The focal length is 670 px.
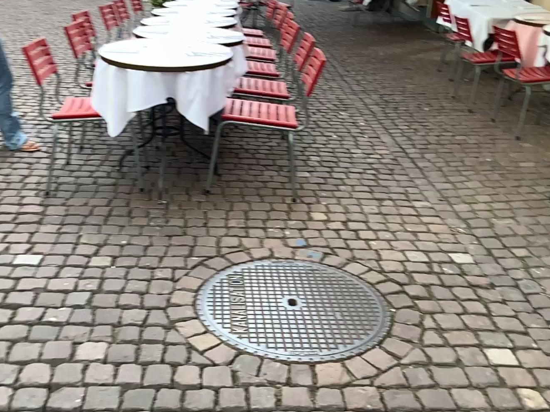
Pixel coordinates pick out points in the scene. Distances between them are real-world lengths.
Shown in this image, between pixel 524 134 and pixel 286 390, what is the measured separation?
3.64 metres

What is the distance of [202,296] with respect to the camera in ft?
8.44

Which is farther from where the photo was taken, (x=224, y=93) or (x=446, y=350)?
(x=224, y=93)

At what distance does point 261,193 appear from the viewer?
3.70 meters

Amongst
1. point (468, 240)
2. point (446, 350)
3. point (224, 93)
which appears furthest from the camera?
point (224, 93)

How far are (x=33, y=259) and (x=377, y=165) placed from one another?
230 centimetres

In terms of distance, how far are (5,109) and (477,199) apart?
9.28 ft

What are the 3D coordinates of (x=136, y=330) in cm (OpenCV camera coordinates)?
(-48, 44, 232)

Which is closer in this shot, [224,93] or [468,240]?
[468,240]

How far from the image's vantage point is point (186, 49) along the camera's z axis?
3.48m

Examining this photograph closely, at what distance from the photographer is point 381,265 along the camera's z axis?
2930 mm

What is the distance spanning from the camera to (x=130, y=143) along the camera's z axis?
13.6 ft

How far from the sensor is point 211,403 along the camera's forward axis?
78.9 inches

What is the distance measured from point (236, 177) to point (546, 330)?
6.42ft

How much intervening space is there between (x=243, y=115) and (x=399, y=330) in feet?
5.17

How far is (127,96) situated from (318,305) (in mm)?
1504

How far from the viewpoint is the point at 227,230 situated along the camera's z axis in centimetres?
318

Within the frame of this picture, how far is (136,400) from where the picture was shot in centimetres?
199

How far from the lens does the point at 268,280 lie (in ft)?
8.93

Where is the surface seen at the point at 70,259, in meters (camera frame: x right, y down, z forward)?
(-0.86, 0.22, 2.77)

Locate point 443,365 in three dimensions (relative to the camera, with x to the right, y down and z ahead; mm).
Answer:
(552, 524, 2264)

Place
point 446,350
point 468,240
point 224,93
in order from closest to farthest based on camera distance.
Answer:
point 446,350 < point 468,240 < point 224,93
